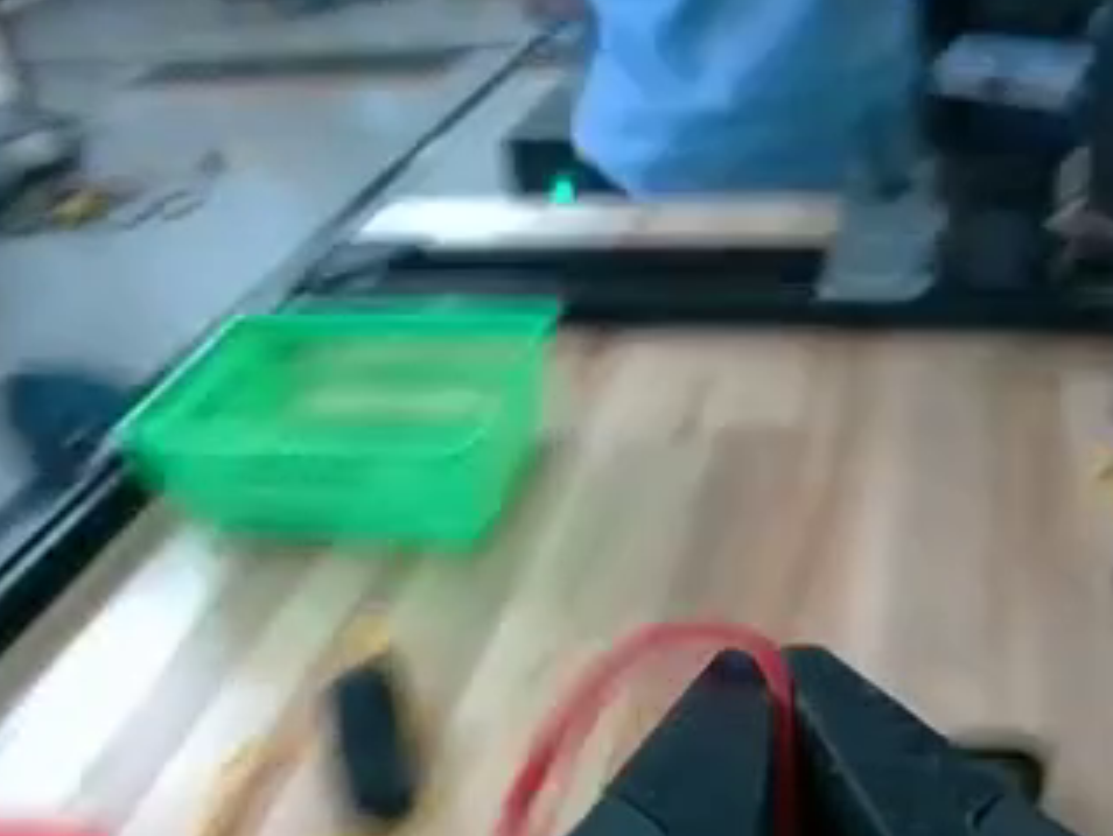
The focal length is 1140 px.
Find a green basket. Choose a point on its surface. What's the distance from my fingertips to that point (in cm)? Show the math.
Where the fingertips would meet: at (780, 705), depth ~ 11.0 cm
Green basket: at (355, 372), depth ~ 52.3 cm
Ahead = object depth - fingertip depth = 52.3 - 11.0 = 41.3 cm
Right of the fingertips ~ -15.8 cm
Down from the fingertips ~ -8.1 cm
Total distance = sqrt(ahead**2 + right**2 + down**2) = sqrt(41.3**2 + (-15.8)**2 + (-8.1)**2) = 45.0 cm
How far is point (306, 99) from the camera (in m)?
4.34
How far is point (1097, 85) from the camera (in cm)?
23.4
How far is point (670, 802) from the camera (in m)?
0.07
